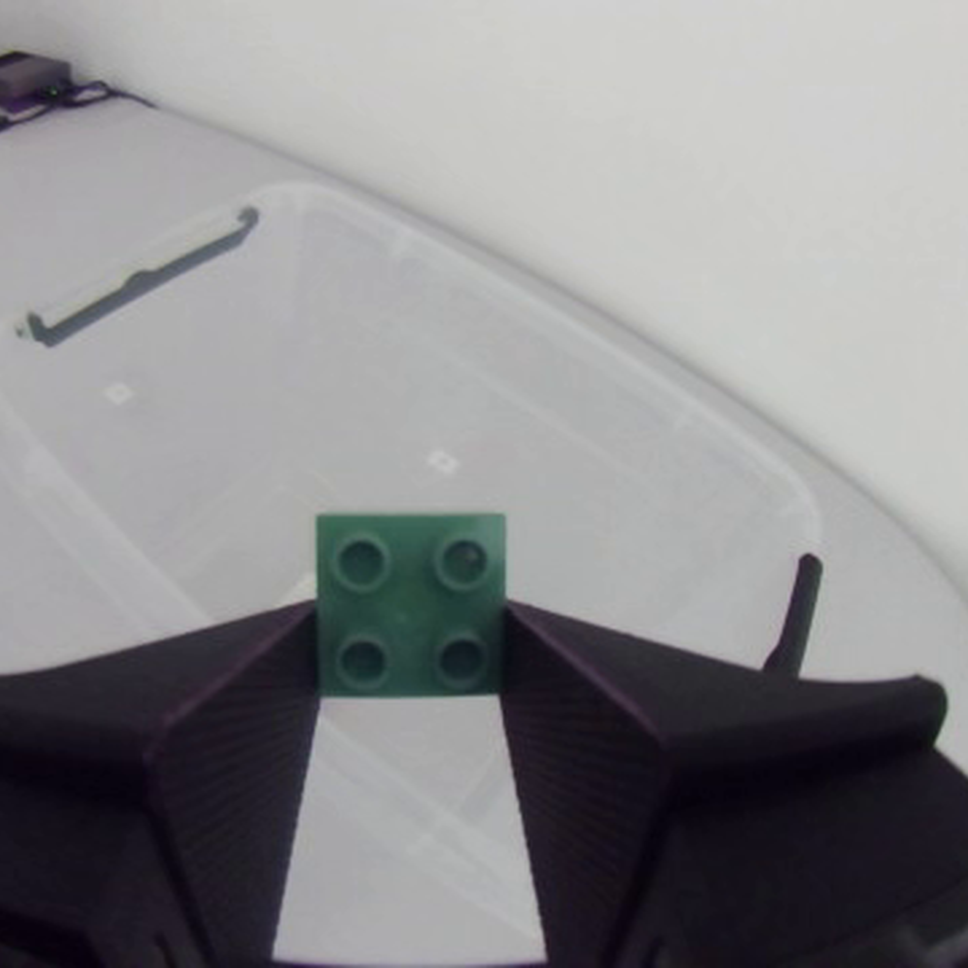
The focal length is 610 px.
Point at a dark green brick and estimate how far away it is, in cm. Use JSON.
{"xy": [412, 611], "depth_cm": 9.8}
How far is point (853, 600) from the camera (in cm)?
40.6
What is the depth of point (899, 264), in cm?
37.5
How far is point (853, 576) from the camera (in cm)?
42.3
